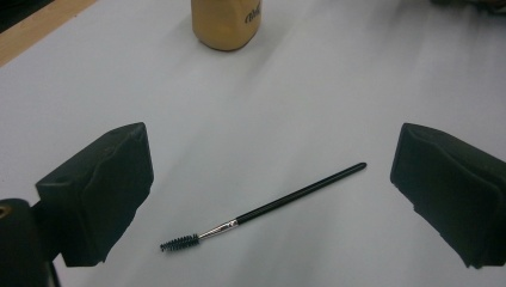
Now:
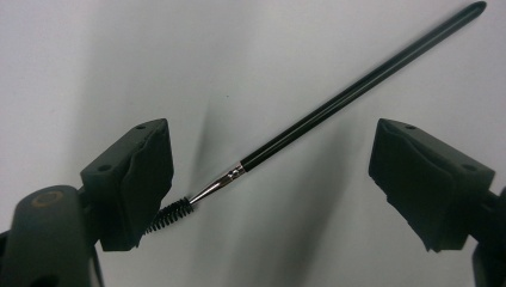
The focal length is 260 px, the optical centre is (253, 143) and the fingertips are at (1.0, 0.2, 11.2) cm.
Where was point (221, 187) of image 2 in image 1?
[220, 231]
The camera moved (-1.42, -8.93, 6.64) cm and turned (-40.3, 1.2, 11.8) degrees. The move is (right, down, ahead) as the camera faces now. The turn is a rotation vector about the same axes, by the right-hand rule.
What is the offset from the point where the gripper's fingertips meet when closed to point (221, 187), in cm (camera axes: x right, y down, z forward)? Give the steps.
Same point in image 1: (220, 231)
Lens distortion: small
Without the rotation = (220, 231) rotated by (40.3, -1.2, -11.8) degrees = (213, 47)
Disparity in y = 47 - 187 = -140 px
Pixels from centre = 47 - 143 = -96 px
Depth = (focal length * move down - pixels from centre * move ahead) / disparity = (260 * (-8.93) - (-96) * 6.64) / (-140) = (-2321.8 - (-637.44)) / (-140) = -1684.36 / (-140) = 12.0 cm
Right of the camera = (x - centre x) * depth / focal length = (221 - 253) * 12.0 / 260 = -1.5 cm
Down from the camera = (y - centre y) * depth / focal length = (187 - 143) * 12.0 / 260 = 2.0 cm
From the fingertips = (right, down, depth) - fingertips = (-1.5, 2.0, 12.0) - (1.0, 0.2, 11.2) = (-2.5, 1.8, 0.8) cm
If I closed now, would that point be between the fingertips? no
